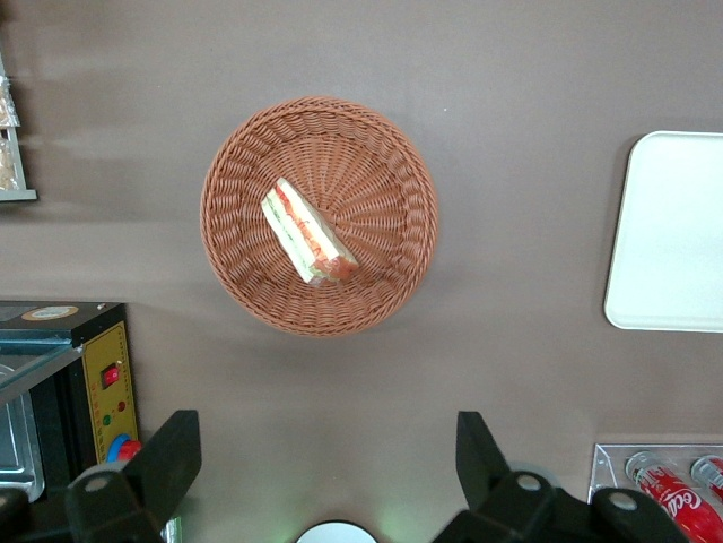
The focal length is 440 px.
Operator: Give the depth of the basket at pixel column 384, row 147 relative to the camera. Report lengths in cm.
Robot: 54.0 centimetres
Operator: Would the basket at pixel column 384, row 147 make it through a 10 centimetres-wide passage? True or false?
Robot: false
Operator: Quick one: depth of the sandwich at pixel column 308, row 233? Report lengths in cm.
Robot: 50.0 centimetres
